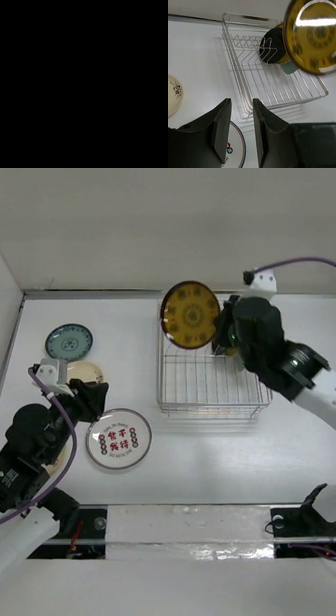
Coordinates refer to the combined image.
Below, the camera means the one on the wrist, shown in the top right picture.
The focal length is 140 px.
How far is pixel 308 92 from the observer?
615 mm

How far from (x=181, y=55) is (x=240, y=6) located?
374 mm

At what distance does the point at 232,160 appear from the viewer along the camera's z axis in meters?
0.359

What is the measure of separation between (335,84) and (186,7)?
801mm

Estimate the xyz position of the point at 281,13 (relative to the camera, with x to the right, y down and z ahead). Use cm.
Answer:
(16.1, -39.1, 76.2)

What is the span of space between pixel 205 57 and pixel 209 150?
491 mm

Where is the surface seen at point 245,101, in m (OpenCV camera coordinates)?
(-0.024, 0.062, 0.471)

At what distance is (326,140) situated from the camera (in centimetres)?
3.2

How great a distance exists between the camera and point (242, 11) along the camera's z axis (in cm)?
67.3

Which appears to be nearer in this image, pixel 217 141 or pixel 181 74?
pixel 217 141

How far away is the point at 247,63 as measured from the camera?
1.894 ft

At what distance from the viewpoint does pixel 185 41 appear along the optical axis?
0.520 meters

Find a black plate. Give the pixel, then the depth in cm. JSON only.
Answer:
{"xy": [272, 45], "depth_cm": 55.9}

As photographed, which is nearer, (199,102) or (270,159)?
(270,159)

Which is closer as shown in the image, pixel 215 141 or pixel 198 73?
pixel 215 141

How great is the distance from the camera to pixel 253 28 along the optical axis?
28.79 inches

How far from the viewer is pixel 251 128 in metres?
0.431

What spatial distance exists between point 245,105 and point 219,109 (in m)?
0.332
